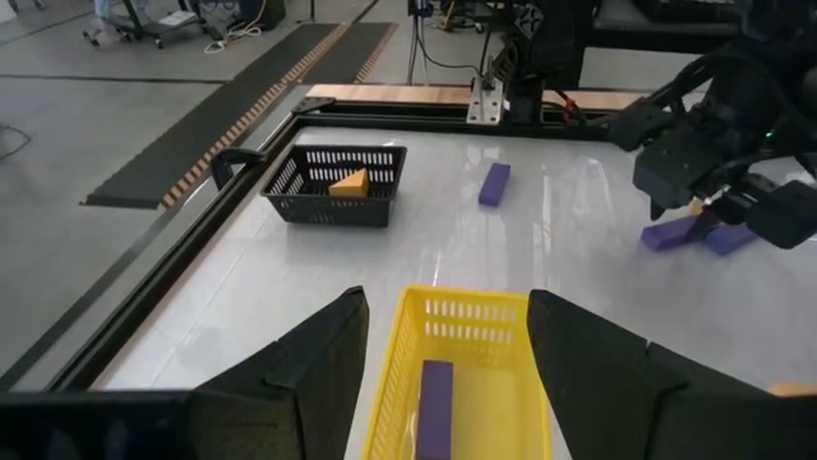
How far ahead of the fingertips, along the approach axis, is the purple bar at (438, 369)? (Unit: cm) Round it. 18 cm.
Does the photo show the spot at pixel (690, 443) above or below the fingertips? Below.
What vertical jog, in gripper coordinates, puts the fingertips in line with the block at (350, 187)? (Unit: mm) 71 mm down.
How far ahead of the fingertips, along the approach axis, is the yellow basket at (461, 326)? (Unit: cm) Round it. 23 cm.
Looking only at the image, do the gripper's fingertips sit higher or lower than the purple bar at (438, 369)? Higher.
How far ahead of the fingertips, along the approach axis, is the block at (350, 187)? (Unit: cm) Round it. 43 cm.
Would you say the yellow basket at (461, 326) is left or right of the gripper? Right.
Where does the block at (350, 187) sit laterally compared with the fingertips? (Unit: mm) 93 mm to the left.
